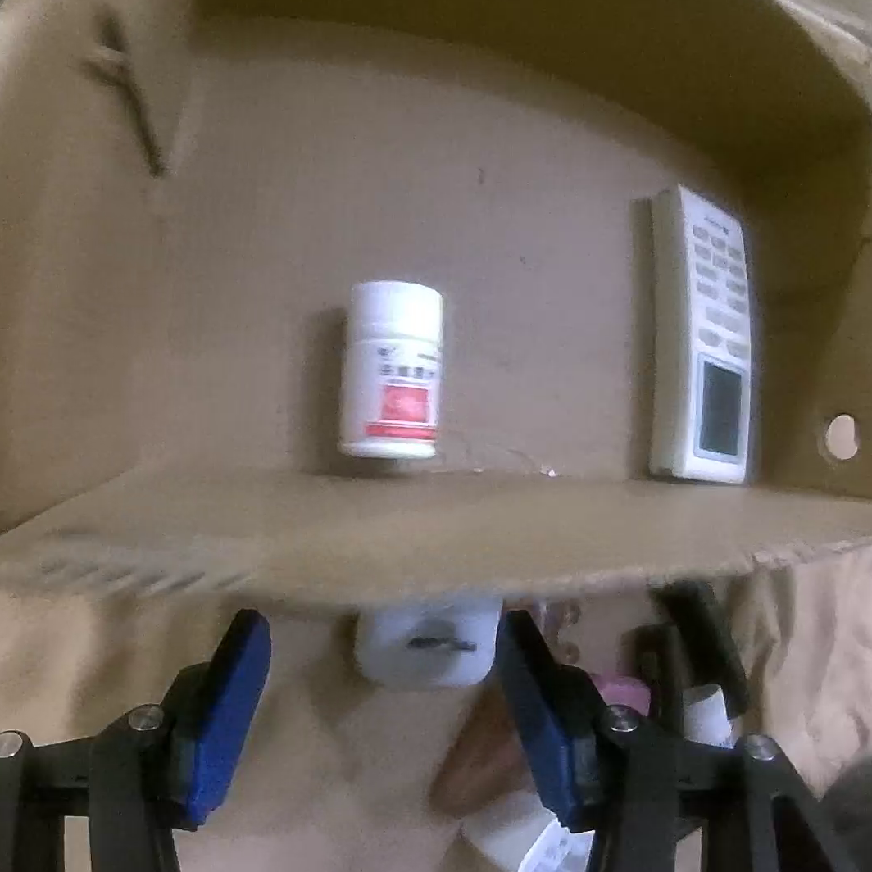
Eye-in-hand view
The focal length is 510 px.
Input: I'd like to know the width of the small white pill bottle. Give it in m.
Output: Approx. 0.026 metres
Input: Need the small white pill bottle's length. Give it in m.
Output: Approx. 0.048 metres
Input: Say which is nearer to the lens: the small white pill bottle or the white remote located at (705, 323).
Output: The small white pill bottle
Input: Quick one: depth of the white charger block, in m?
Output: Approx. 0.137 metres
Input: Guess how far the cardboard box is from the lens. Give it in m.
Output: Approx. 0.150 metres
